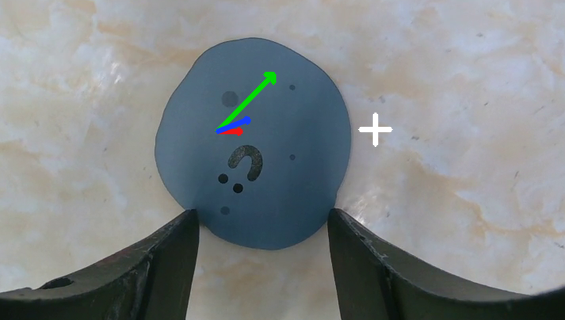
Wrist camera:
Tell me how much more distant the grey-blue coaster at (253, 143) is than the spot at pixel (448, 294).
The gap is 83 millimetres.

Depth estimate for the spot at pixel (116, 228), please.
That's 150 millimetres.

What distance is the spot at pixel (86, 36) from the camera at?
144 millimetres.

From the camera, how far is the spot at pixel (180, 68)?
Approximately 146 millimetres.

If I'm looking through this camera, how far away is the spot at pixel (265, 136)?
The depth is 147 millimetres.

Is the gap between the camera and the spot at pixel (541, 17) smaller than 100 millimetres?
No

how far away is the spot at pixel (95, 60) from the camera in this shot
145 millimetres or so.

